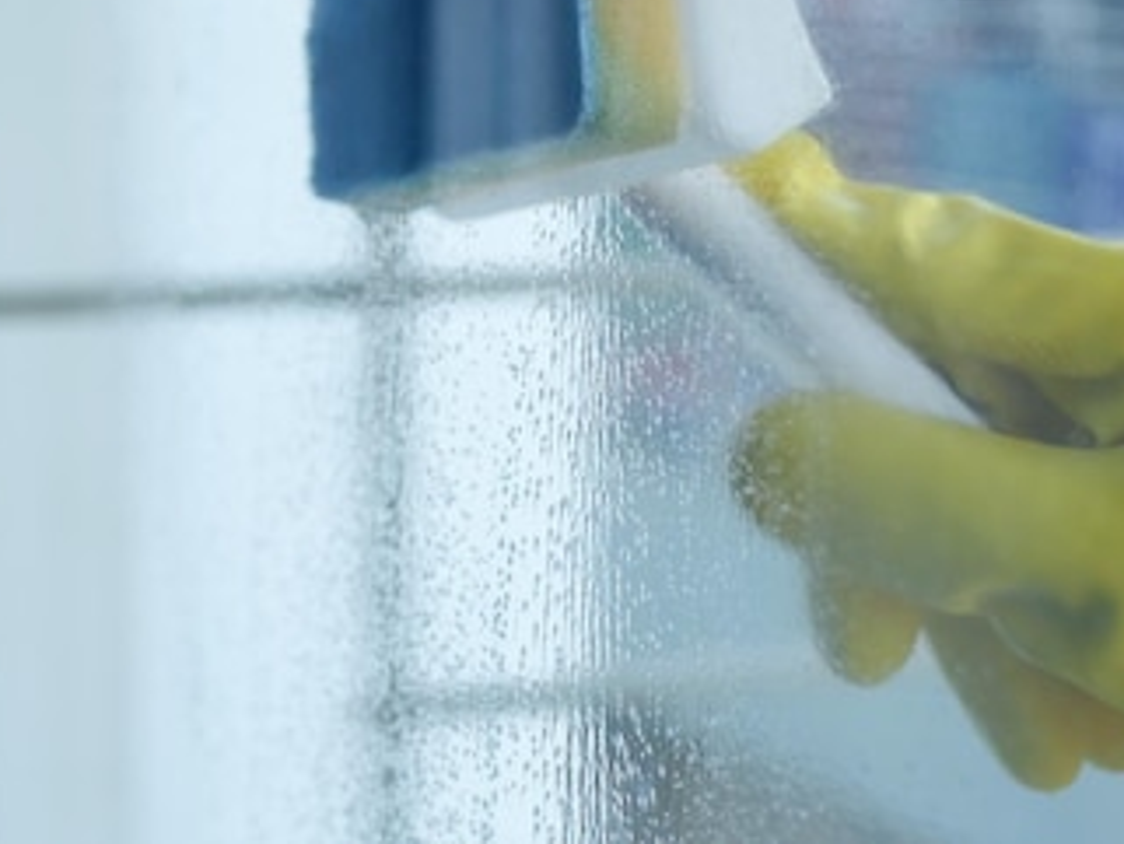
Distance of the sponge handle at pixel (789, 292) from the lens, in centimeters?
89.6 cm.

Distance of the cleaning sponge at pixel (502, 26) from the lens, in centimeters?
99.9 cm.

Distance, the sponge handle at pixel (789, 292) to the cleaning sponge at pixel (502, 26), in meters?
0.133 m.

